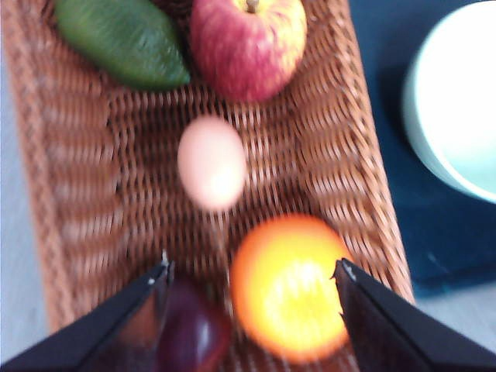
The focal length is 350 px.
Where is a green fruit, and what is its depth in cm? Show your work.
Pixel: (126, 36)
Endpoints: (71, 44), (180, 44)
Size in the image = 180 - 71 = 109 px
Physical size ~ 6.2 cm
Distance = focal length * physical size / size in the image = 350 * 6.2 / 109 = 19.9 cm
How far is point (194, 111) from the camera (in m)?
0.256
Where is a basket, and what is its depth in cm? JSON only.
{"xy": [111, 205], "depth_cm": 23.0}
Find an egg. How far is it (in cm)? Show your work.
Pixel: (211, 153)
Endpoints: (211, 116), (211, 210)
Size in the image = 210 - 116 = 94 px
Physical size ~ 6.0 cm
Distance = focal length * physical size / size in the image = 350 * 6.0 / 94 = 22.3 cm
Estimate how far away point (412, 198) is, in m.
0.285
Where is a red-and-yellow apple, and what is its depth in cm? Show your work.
Pixel: (246, 42)
Endpoints: (192, 50), (303, 50)
Size in the image = 303 - 192 = 111 px
Physical size ~ 6.6 cm
Distance = focal length * physical size / size in the image = 350 * 6.6 / 111 = 20.8 cm
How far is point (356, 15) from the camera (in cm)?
28.6
